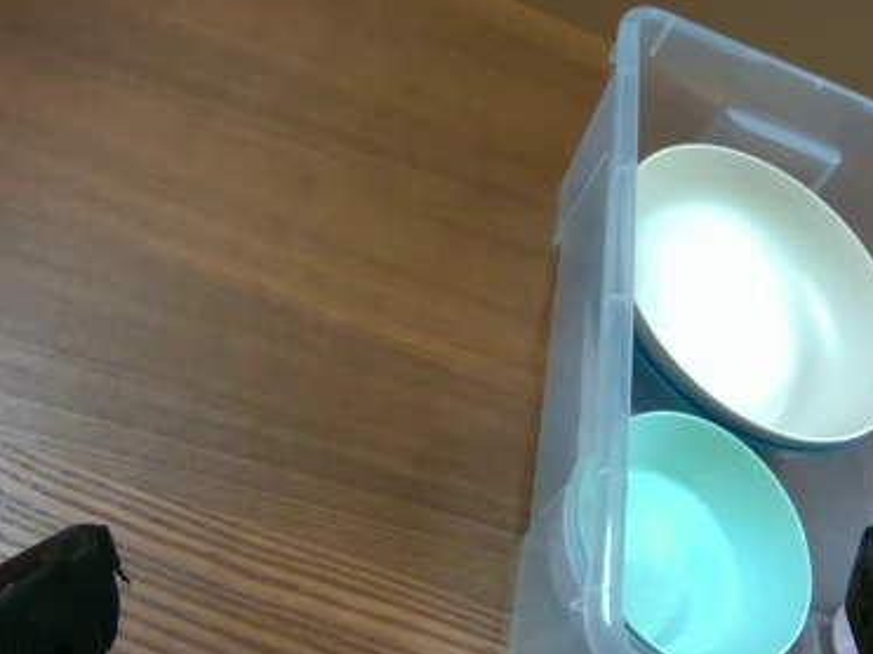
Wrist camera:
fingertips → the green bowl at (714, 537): 13.2 inches
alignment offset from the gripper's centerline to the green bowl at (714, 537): right 4.6 inches / down 8.5 inches
